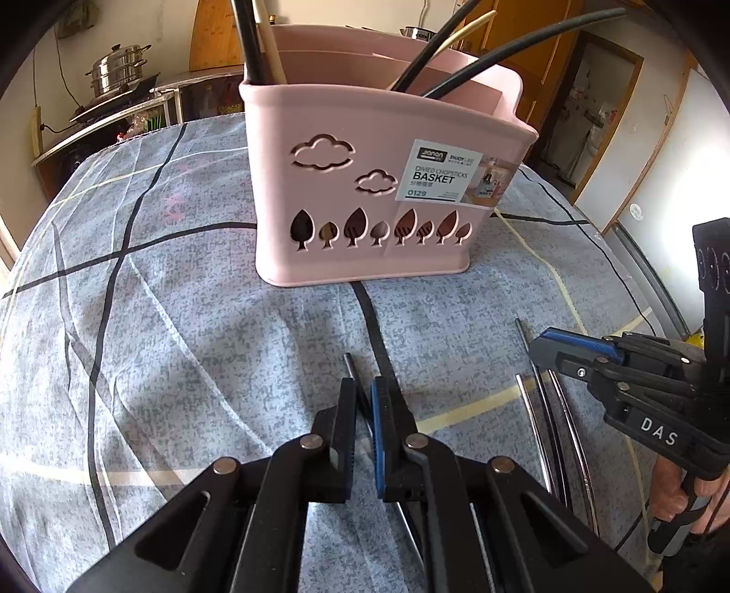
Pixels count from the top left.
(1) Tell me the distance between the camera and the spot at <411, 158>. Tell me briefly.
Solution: 10.9cm.
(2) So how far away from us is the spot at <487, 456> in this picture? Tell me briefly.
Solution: Approximately 11.5cm.
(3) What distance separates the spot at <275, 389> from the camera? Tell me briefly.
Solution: Around 11.9cm.
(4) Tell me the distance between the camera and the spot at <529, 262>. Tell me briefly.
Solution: 20.2cm.
